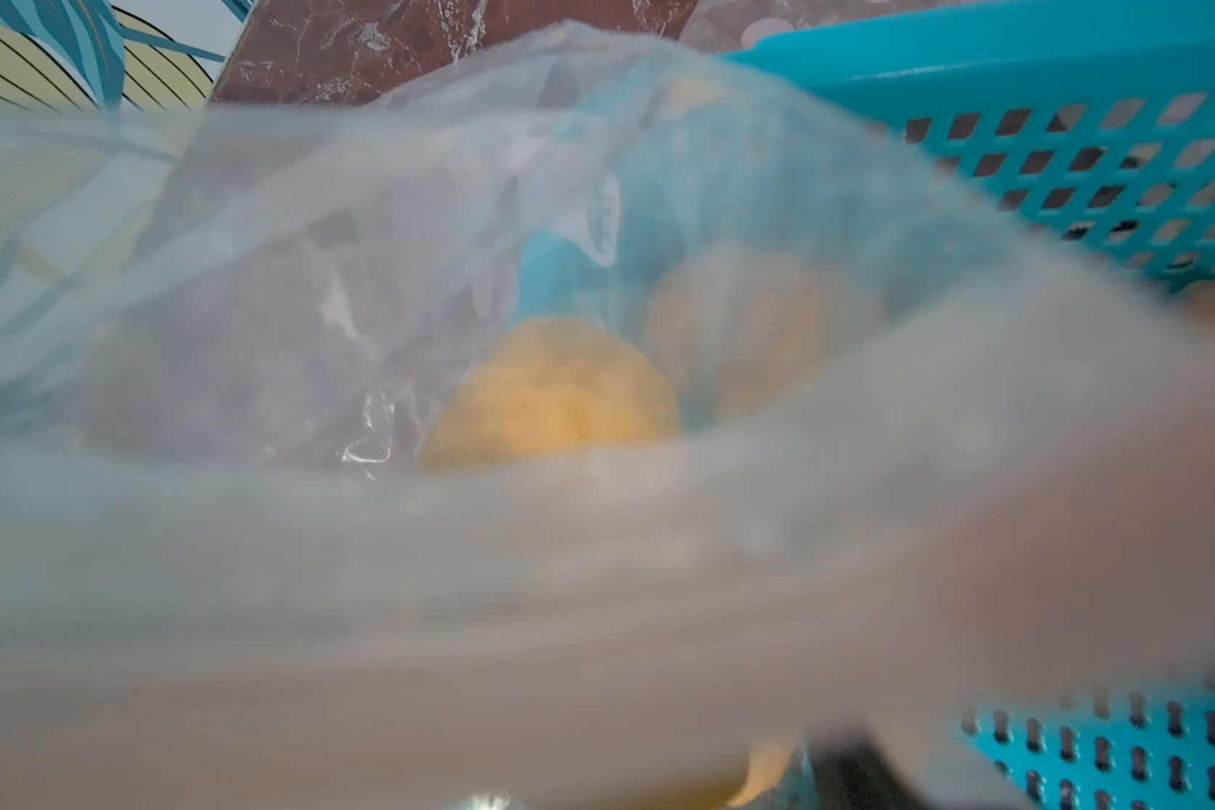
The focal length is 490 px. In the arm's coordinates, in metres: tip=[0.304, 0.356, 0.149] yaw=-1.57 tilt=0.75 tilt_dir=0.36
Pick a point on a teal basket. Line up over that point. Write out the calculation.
Teal basket: pixel (1098, 100)
Where the gripper would land: (666, 583)
Offset right in the picture ≈ 0.121 m
Offset up in the picture ≈ 0.118 m
Picture right, in the arm's axes = (cos(yaw), sin(yaw)) = (cos(-1.57), sin(-1.57)) = (0.001, -1.000)
Picture up, in the arm's axes = (-sin(yaw), cos(yaw)) = (1.000, 0.001)
Move = offset right × picture right + offset up × picture up = 0.121 × (0.001, -1.000) + 0.118 × (1.000, 0.001) = (0.118, -0.121) m
New position = tip + move = (0.304, 0.356) + (0.118, -0.121) = (0.422, 0.235) m
Distance to move = √(0.118² + (-0.121)²) = 0.169 m
Lined up already (within 0.02 m)? 0.169 ≥ 0.02, so no
